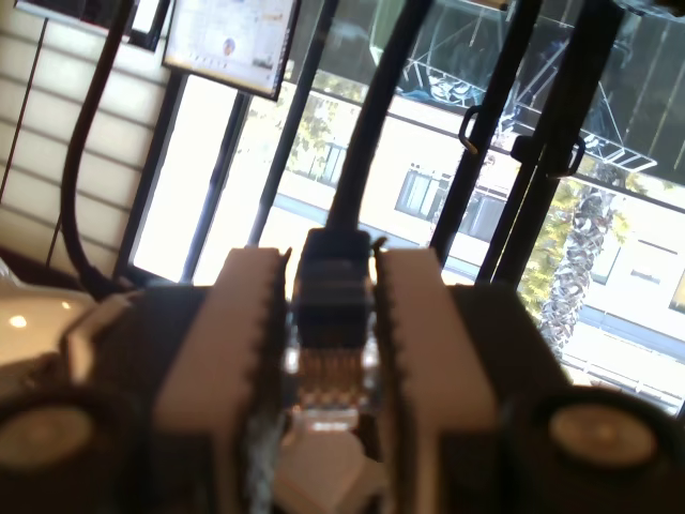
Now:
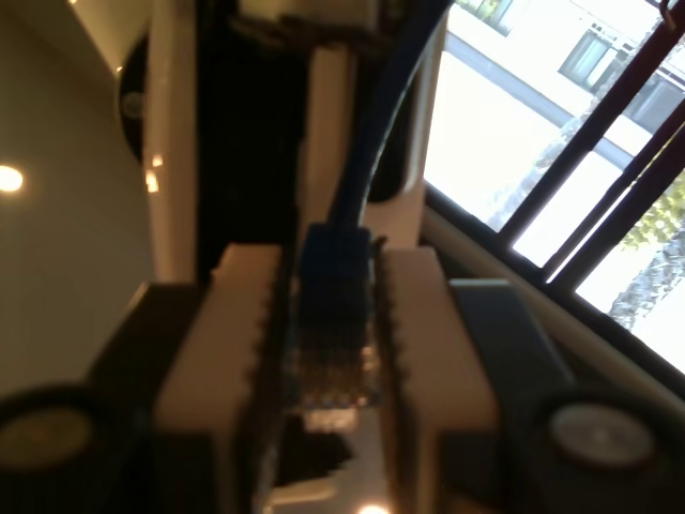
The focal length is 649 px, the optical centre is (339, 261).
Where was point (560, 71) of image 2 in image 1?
[396, 208]
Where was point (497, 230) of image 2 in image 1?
hidden
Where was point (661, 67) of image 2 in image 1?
[479, 186]
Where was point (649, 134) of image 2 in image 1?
[487, 243]
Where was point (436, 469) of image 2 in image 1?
on the gripper
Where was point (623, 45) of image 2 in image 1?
[442, 175]
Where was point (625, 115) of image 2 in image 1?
[462, 232]
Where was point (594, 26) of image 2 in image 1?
[413, 165]
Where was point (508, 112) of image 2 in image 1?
hidden
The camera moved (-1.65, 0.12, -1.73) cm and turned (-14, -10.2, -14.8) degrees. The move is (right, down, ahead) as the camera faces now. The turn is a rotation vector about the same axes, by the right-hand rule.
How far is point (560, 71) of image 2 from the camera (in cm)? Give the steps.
Match in image 1: (396, 208)
Lens distortion: small
With the camera's turn undone = (396, 208) rotated by (14, 10.2, 14.8) degrees = (555, 72)
Parallax in x = 555 - 560 = -5 px, too small to triangulate
Estimated depth: about 265.3 cm
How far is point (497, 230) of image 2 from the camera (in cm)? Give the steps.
Match in image 1: hidden, so can't triangulate
Estimated depth: about 249.2 cm
